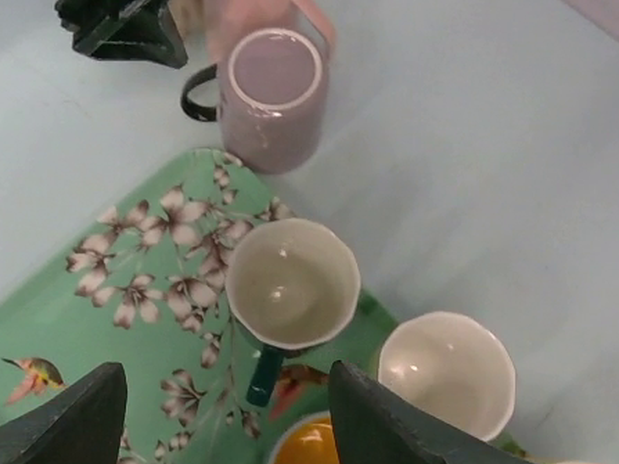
[request] Where would you grab the tray at <133, 297>, its left or right side, to pull it in toward the middle of the image?
(A) left
(B) right
[reply] B
[request] If you pull the tray at <133, 297> toward the centre of the photo, on which side of it are you, right or left?
(A) left
(B) right
[reply] B
